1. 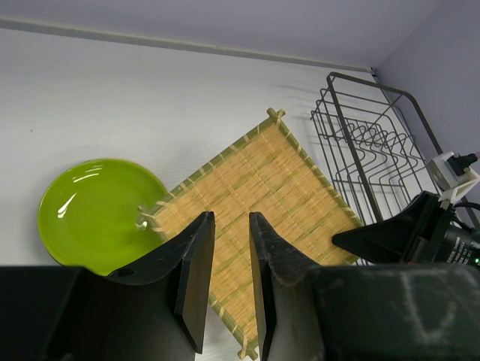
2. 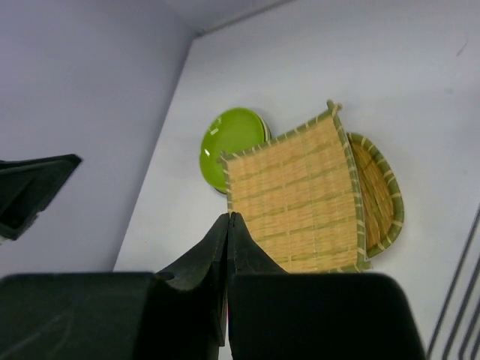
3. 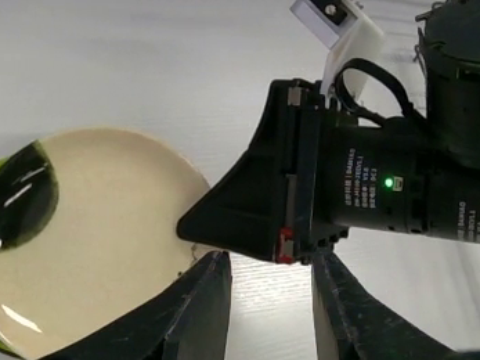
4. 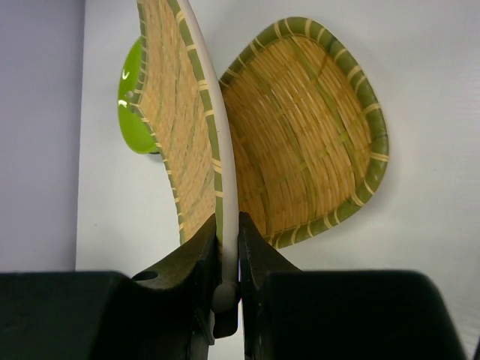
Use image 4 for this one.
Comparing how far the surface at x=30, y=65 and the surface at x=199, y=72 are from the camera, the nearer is the surface at x=199, y=72.
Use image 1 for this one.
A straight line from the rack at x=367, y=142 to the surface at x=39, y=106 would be 646 millimeters long.
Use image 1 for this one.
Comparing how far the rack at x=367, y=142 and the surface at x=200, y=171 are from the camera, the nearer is the surface at x=200, y=171.
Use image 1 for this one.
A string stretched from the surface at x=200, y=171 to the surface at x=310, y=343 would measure 322 millimeters.
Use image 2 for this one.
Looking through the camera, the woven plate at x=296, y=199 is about 416 millimeters away.
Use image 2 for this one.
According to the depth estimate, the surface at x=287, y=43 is 571 millimeters from the camera.
